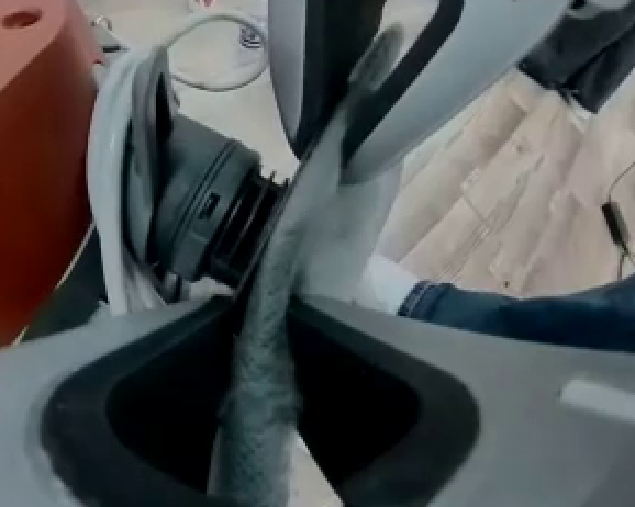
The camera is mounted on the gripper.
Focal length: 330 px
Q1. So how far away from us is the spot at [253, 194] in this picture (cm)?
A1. 11.5 cm.

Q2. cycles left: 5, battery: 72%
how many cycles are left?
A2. There are 5 cycles left.

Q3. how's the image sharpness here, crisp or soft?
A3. It's fairly soft and a bit blurry, with fine detail smeared.

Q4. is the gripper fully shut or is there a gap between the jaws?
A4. The jaws aren't fully shut; there's a gap between them with a long grey piece running through it.

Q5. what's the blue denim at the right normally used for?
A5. Wearing as clothing

